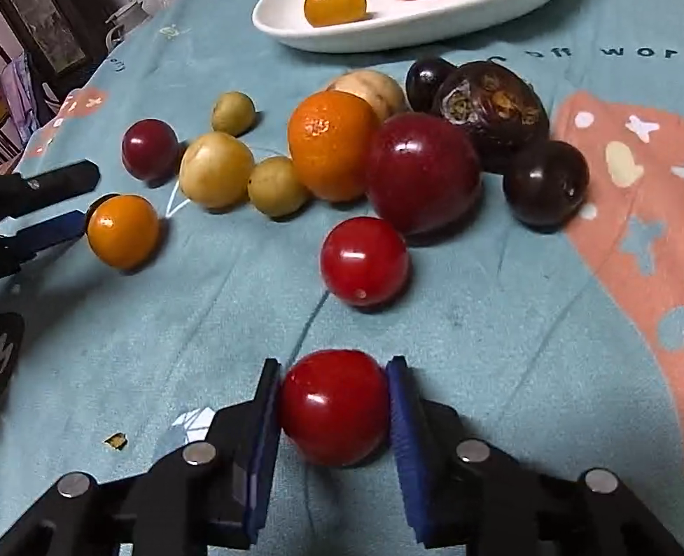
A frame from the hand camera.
* **depth to the brown passion fruit at pixel 491,103:** 14 centimeters
* **depth to the large dark red fruit at pixel 424,174:** 13 centimeters
* **depth to the small red fruit at pixel 335,414:** 10 centimeters
* **depth to the spot at pixel 555,469:** 9 centimeters
* **depth to the spot at pixel 12,74:** 141 centimeters
